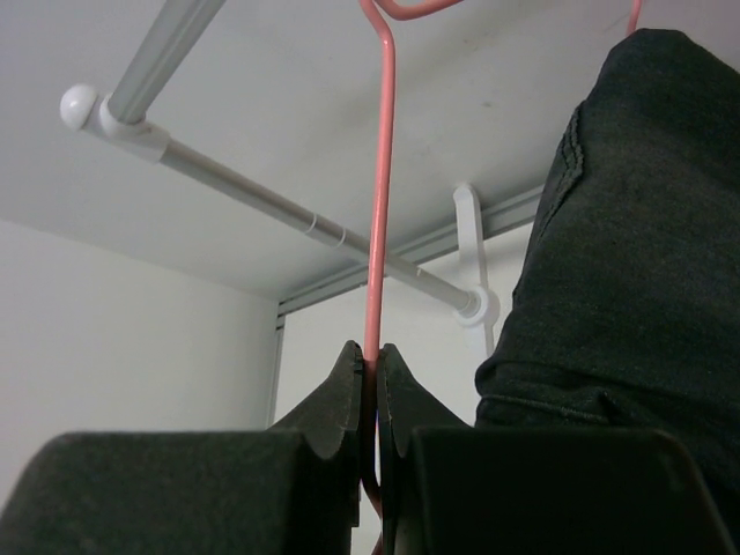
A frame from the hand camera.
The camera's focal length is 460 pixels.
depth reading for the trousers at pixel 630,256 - 16.9 cm
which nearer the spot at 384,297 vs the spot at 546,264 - the spot at 546,264
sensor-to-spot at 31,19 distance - 43.0 cm
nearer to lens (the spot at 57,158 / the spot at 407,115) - the spot at 407,115
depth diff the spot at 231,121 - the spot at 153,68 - 30.8 cm
